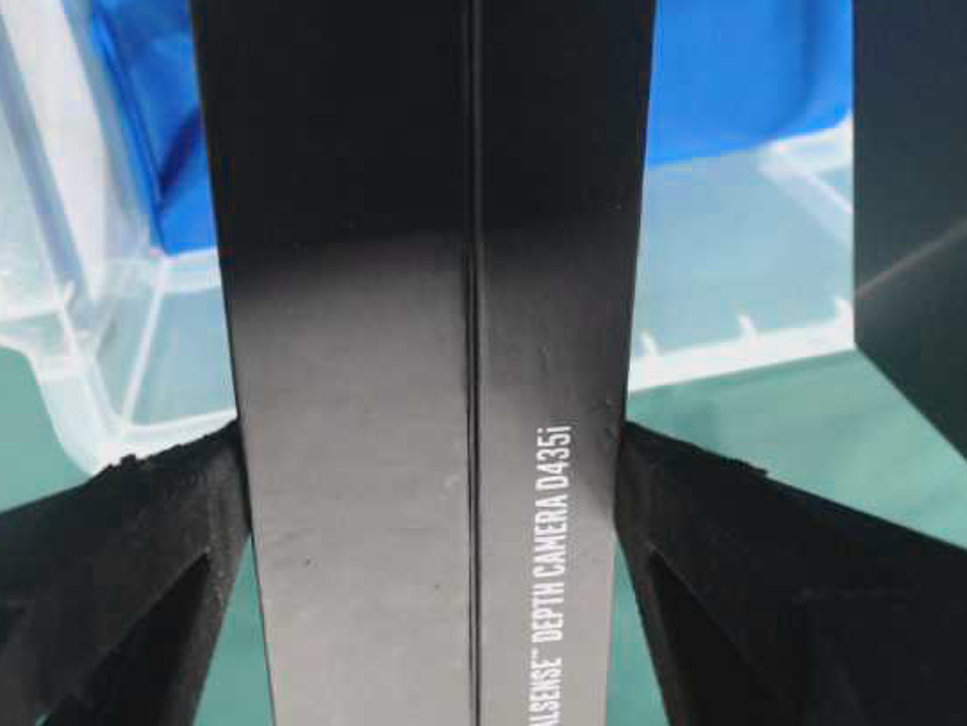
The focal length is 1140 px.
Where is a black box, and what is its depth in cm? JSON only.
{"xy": [425, 147], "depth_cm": 13.2}
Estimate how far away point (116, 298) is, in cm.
36.2
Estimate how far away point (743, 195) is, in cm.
43.2
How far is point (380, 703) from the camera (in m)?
0.168
